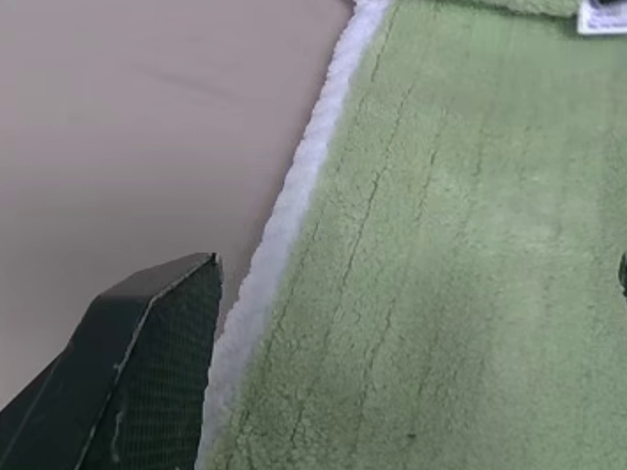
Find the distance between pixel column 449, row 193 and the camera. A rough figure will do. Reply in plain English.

Approximately 19 cm.

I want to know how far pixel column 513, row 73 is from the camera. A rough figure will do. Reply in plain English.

Roughly 22 cm.

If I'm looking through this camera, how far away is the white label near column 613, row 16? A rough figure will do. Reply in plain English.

That's 22 cm.

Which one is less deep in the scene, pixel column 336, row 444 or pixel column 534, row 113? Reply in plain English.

Pixel column 336, row 444, by the look of it.

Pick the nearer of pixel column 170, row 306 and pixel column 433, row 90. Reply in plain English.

Pixel column 170, row 306, I think.

